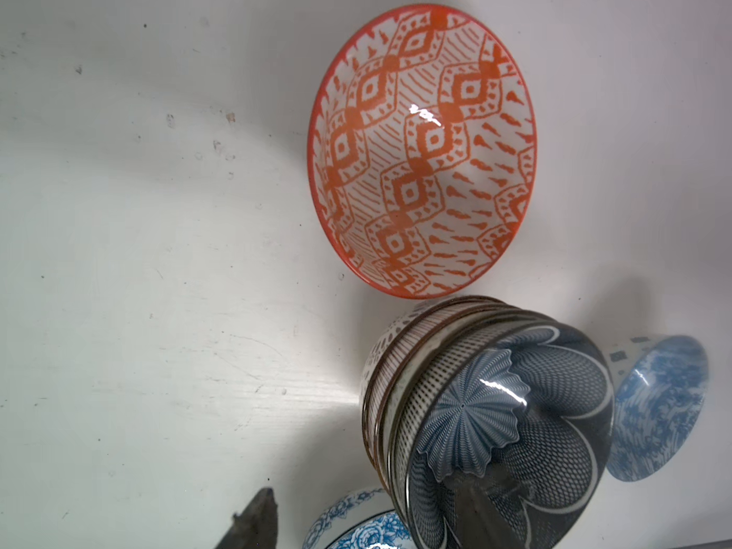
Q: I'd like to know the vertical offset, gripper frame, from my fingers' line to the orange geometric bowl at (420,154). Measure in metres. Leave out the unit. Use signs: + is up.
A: +0.067
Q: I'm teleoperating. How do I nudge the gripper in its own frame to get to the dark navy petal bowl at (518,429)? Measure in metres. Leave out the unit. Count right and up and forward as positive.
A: (+0.084, -0.063, +0.087)
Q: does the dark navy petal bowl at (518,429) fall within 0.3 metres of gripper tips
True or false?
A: True.
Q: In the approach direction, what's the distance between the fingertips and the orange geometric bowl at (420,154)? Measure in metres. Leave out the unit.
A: 0.159
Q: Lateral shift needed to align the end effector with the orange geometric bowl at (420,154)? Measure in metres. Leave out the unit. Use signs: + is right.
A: +0.028
